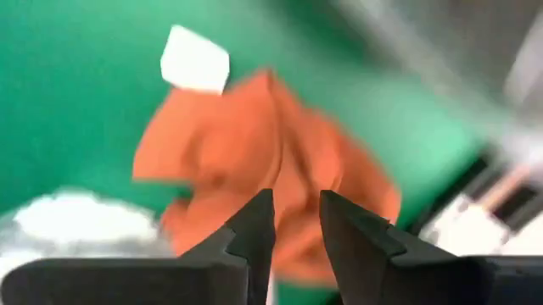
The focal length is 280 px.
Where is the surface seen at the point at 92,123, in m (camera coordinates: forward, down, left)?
(0.232, -0.025, 0.154)

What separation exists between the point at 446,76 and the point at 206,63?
0.19 meters

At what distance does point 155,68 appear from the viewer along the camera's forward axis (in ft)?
0.71

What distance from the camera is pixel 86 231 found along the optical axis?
211 mm

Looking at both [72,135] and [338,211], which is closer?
[338,211]

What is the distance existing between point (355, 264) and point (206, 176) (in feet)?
0.49

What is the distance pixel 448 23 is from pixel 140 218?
296 millimetres

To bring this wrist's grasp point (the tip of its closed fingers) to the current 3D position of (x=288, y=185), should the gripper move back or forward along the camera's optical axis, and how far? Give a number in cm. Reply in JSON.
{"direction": "forward", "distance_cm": 9.2}

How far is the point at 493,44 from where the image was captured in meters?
0.20

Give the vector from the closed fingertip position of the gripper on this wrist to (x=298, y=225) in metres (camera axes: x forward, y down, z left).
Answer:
(0.092, 0.034, -0.007)

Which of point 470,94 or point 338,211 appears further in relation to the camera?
point 470,94

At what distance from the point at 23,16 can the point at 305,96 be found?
22.1cm

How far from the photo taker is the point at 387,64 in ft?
0.70

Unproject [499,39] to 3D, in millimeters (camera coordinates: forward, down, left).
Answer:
(204, -85, -167)

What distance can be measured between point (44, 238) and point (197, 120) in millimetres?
135

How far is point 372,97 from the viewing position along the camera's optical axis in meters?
0.22

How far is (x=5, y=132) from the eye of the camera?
0.772 feet

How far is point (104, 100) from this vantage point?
22.5 cm

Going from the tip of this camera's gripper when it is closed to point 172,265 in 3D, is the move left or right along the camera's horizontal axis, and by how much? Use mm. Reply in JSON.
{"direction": "left", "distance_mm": 24}

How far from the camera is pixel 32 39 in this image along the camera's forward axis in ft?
0.69

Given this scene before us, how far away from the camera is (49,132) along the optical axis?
9.25 inches

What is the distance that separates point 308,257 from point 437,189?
0.13 meters

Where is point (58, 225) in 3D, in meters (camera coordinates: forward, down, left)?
(0.208, 0.055, 0.163)

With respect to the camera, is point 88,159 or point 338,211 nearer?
point 338,211

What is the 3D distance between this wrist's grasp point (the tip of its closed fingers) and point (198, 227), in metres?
0.11
